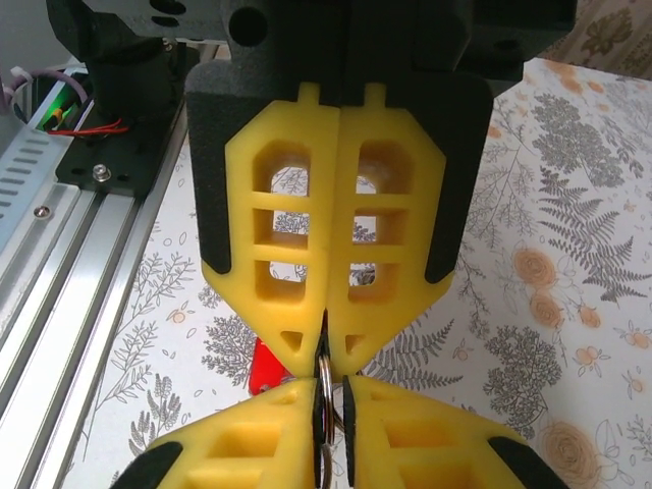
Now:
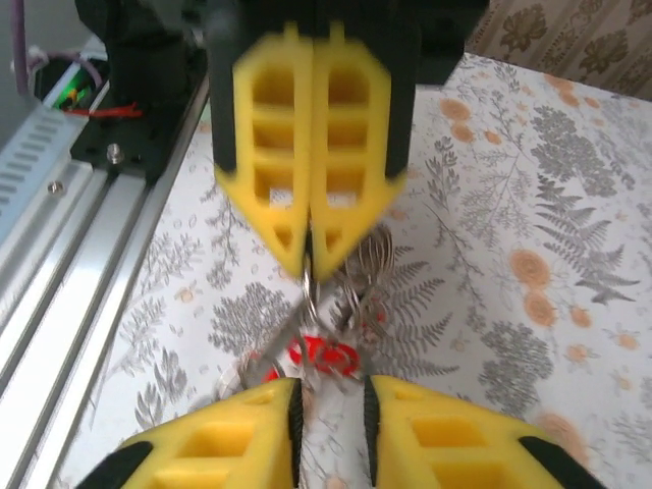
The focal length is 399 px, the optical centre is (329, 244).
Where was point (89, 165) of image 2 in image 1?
[75, 186]
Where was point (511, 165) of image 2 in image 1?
[512, 159]
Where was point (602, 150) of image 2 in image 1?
[608, 137]
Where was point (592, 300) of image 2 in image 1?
[601, 297]
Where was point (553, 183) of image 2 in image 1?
[557, 176]
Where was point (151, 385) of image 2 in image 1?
[144, 413]
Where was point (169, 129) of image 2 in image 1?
[156, 144]
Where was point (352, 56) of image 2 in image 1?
moved
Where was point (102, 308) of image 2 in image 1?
[93, 334]
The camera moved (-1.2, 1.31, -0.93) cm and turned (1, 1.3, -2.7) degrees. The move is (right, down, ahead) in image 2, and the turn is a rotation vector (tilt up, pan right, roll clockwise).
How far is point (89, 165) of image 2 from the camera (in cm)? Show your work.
Same point in image 1: (75, 186)
Lens distortion: small
Without the rotation = (75, 186) rotated by (-1, -1.3, 2.7) degrees = (66, 180)
Shift in x = 66 − 89 = -23 px
Pixels from centre = 66 − 329 = -263 px
Depth = (focal length × move right − pixels from centre × move ahead) / shift = (399 × (-1.2) − (-263) × (-0.93)) / (-23) = (-478.8 − 244.59) / (-23) = -723.39 / (-23) = 31.5 cm
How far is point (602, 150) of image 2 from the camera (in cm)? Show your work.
Same point in image 1: (608, 137)
Lens distortion: small
Without the rotation = (608, 137) rotated by (-1, -1.3, 2.7) degrees = (598, 159)
Shift in y = 159 − 150 = 9 px, too small to triangulate
Estimated depth ≈ 49.6 cm
